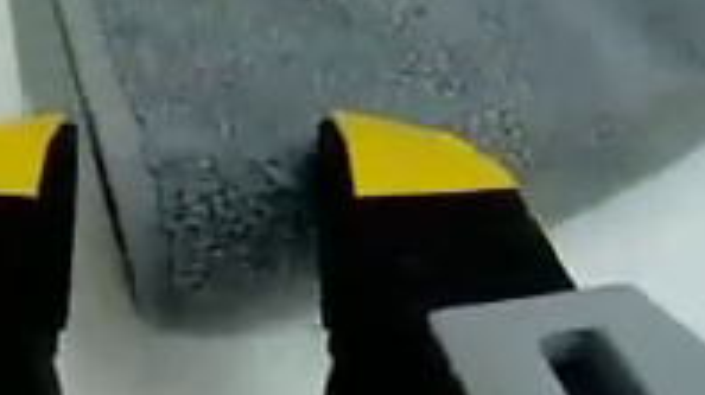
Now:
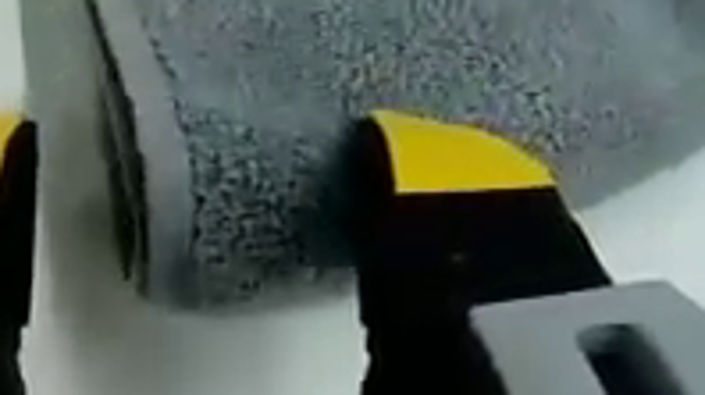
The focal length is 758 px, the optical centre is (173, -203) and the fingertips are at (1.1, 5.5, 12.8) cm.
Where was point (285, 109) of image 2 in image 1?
[260, 140]
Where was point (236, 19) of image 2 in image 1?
[216, 64]
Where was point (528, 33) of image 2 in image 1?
[495, 61]
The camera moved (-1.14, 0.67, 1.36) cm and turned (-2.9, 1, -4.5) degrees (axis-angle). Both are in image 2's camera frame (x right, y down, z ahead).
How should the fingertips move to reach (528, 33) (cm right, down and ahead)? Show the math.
Match in image 1: (495, 61)
Lens distortion: too large to triangulate
Depth by eye ≈ 14.7 cm
Right of the camera ≈ 7.8 cm
Down from the camera ≈ 5.2 cm
Offset = (right, down, depth) - fingertips = (7.8, 5.2, 14.7) - (1.1, 5.5, 12.8) = (6.7, -0.3, 1.9) cm
Between the fingers? no
